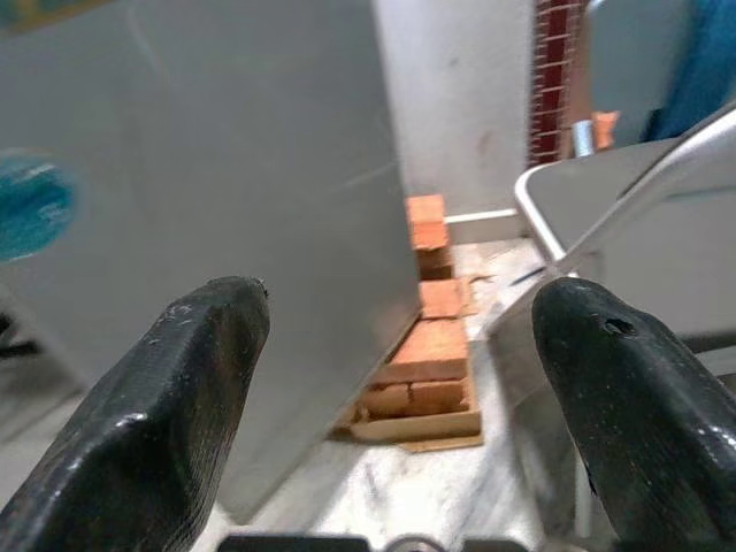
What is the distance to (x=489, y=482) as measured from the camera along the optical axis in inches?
31.52

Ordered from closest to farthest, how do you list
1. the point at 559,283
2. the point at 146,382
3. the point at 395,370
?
1. the point at 146,382
2. the point at 559,283
3. the point at 395,370

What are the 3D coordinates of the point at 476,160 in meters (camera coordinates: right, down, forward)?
(0.248, -0.271, 1.068)

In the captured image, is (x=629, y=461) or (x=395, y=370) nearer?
(x=629, y=461)

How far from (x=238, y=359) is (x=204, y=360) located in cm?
1.6

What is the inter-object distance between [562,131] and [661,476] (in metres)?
1.060

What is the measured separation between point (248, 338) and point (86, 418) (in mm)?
35

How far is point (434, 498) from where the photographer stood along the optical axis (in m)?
0.800

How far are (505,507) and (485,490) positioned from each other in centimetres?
4.1

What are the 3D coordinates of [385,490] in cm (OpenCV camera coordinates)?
(2.8, 38.6, 82.5)

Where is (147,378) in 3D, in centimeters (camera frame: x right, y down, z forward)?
(-3.0, 1.4, 6.2)

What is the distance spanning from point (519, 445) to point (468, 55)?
76.0cm

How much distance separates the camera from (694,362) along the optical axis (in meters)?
0.066

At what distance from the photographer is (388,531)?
0.775m

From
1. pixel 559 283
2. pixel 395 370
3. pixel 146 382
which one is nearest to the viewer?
pixel 146 382

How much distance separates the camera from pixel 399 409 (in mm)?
876

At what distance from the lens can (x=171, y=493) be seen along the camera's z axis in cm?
6.3

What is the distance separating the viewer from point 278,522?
32.31 inches

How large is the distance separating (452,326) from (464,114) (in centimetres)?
47.4

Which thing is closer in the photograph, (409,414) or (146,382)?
(146,382)

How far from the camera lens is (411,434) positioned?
2.863ft

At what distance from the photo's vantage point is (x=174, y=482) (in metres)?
0.063

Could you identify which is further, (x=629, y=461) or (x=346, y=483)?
(x=346, y=483)
